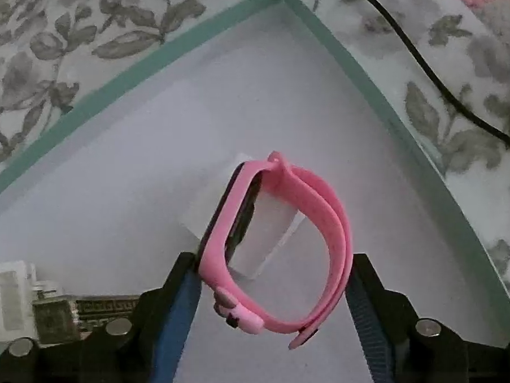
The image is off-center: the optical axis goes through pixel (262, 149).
Input: position of the pink watch wrt camera, x right, y down, z forward, units cm?
Output: (1.0, 0.6, 12.7)
